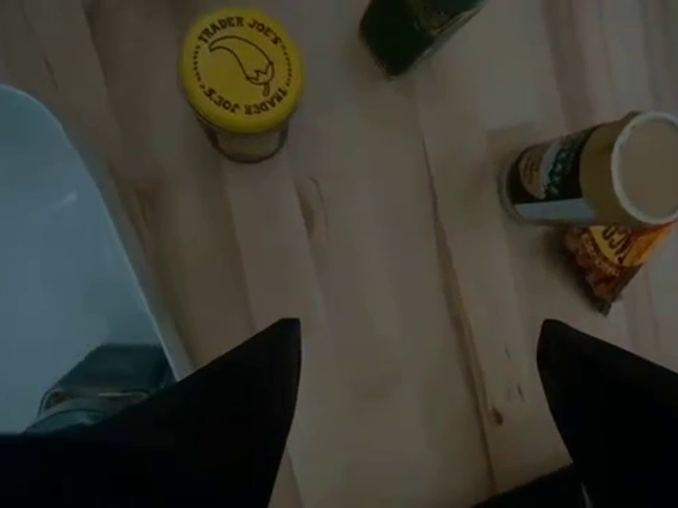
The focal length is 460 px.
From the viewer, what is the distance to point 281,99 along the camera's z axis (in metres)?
0.19

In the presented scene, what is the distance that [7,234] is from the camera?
27.2 centimetres

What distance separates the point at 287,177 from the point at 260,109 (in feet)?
0.36

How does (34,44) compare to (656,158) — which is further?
(34,44)

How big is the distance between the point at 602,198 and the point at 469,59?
0.15 meters

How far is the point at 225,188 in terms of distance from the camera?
0.955 ft

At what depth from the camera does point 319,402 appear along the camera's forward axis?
1.010 ft

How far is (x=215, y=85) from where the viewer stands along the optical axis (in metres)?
0.18

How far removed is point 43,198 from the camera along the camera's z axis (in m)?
0.27

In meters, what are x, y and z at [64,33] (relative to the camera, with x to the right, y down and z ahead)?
(-0.154, -0.124, 0.273)

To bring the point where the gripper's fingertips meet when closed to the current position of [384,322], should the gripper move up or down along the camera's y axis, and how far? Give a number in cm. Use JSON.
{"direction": "down", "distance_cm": 2.7}

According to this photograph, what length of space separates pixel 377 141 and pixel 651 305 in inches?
10.21

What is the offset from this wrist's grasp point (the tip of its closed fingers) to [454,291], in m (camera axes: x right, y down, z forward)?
(0.061, 0.007, 0.212)

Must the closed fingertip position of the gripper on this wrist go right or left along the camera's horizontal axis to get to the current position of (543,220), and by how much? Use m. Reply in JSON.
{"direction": "right", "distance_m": 0.114}

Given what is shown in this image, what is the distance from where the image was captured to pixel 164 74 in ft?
0.93

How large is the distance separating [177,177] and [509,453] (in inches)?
11.89

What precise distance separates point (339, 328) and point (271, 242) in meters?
0.07

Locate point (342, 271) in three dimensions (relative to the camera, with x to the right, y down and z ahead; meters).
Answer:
(0.003, 0.012, 0.306)

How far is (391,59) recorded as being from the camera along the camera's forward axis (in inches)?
11.16

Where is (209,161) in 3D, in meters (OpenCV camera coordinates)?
(-0.078, -0.056, 0.289)

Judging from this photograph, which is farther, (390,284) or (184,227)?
(390,284)

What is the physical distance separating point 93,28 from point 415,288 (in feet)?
0.81

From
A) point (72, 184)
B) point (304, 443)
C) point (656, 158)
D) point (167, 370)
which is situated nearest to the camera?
point (656, 158)

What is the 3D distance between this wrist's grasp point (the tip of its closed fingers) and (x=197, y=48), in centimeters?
14.2

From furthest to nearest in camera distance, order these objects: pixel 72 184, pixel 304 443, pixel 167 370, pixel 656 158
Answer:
pixel 304 443, pixel 72 184, pixel 167 370, pixel 656 158

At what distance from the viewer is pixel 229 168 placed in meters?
0.29

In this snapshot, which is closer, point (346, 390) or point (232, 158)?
point (232, 158)
